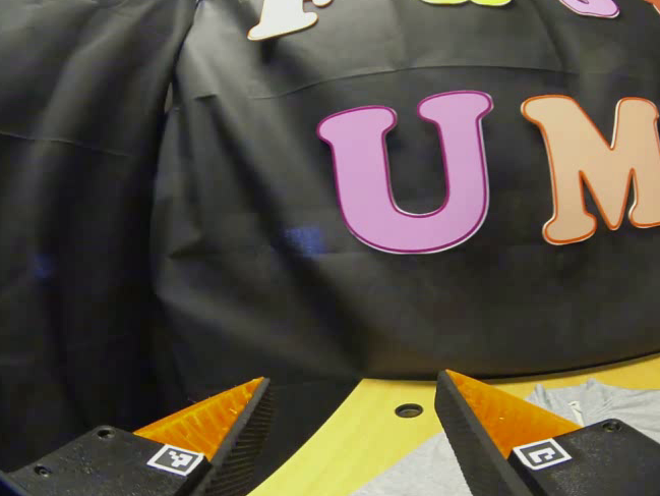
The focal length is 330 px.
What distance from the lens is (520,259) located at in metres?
0.509

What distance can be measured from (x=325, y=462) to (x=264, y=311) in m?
0.367

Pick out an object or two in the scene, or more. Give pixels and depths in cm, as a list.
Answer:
- desk (353, 442): 43.9 cm

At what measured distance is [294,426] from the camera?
2.113 feet

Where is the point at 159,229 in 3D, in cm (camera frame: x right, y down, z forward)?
(-37.7, -4.2, 64.7)

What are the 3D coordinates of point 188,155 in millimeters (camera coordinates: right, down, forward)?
(-322, -232, 659)

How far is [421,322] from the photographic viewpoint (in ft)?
1.933

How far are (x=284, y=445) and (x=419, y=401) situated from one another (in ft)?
1.190

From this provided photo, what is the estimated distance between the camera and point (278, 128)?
2.064 ft

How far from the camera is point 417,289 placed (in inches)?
22.90

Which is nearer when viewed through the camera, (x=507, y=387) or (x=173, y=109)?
(x=507, y=387)

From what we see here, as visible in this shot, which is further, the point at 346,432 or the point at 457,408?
the point at 346,432

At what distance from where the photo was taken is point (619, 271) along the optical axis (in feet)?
1.449

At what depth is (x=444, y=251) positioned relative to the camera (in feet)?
1.807

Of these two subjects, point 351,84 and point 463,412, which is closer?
point 463,412

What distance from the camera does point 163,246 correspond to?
64.9 centimetres

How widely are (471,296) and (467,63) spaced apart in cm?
51.4

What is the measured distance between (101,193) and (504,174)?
28.86 inches
